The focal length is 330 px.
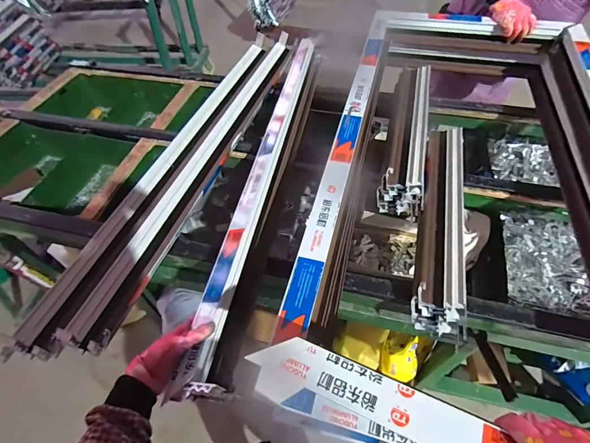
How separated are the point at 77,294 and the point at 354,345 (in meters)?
0.74

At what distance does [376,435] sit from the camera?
37.6cm

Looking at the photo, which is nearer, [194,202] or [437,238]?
[437,238]

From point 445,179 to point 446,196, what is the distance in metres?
0.06

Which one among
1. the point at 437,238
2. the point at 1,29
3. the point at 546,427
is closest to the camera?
the point at 546,427

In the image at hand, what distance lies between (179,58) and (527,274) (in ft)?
7.57

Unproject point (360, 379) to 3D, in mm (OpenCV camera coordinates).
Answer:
(67, 163, 343)

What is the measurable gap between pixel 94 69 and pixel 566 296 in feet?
5.16

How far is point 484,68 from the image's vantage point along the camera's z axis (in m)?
1.12

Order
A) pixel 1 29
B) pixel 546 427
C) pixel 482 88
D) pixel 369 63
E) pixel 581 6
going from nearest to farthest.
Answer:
1. pixel 546 427
2. pixel 369 63
3. pixel 581 6
4. pixel 482 88
5. pixel 1 29

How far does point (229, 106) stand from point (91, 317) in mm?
645

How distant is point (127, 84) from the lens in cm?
121.5

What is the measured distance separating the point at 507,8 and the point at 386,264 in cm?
83.4

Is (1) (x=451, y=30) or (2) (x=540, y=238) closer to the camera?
(2) (x=540, y=238)

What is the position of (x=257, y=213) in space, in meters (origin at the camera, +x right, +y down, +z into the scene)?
(-0.078, -0.016, 0.705)

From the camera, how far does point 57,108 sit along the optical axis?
115.2cm

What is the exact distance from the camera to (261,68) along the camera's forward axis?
3.555 feet

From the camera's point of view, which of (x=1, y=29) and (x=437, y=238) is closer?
(x=437, y=238)

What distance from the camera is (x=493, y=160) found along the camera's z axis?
104.8cm

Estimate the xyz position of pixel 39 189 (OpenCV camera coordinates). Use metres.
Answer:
(-0.699, -0.089, 0.915)

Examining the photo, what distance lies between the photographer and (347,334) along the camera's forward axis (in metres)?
1.04

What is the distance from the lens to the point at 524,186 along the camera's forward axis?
2.657ft

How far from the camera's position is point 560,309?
806mm
